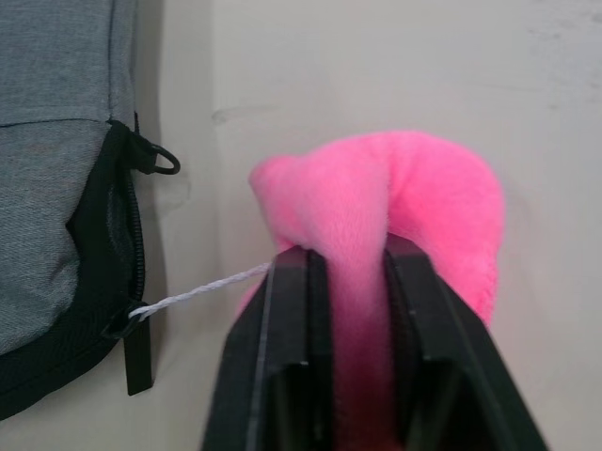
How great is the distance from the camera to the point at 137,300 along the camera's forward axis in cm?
11.6

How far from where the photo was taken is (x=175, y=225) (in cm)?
14.7

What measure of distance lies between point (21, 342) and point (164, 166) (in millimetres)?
80

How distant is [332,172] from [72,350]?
0.09m

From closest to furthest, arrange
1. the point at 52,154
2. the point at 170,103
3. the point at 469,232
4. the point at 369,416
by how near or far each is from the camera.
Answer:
the point at 369,416 < the point at 469,232 < the point at 52,154 < the point at 170,103

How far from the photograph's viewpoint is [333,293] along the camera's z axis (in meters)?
0.07

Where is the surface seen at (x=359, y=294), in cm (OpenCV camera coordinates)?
(1.1, 1.3, 7.1)

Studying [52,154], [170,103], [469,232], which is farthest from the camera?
[170,103]

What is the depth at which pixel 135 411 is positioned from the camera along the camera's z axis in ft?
0.38

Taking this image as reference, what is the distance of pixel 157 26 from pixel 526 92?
0.617ft

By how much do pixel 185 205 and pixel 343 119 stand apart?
0.08 meters

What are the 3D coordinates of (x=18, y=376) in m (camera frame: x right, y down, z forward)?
(-0.075, 0.040, 0.097)

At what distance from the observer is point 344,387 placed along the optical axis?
0.226 feet

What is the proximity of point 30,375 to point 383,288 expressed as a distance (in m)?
0.10

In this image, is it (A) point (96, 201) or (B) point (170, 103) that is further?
(B) point (170, 103)

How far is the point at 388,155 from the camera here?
9.3 centimetres

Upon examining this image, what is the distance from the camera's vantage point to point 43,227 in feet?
0.36

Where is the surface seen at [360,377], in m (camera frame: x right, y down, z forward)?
(0.011, 0.028, 0.069)

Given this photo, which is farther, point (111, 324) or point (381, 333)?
point (111, 324)

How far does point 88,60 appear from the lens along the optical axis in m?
0.15

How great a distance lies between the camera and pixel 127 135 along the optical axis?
13.2 cm

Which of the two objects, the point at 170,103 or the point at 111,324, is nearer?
the point at 111,324

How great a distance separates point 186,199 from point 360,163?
92 millimetres
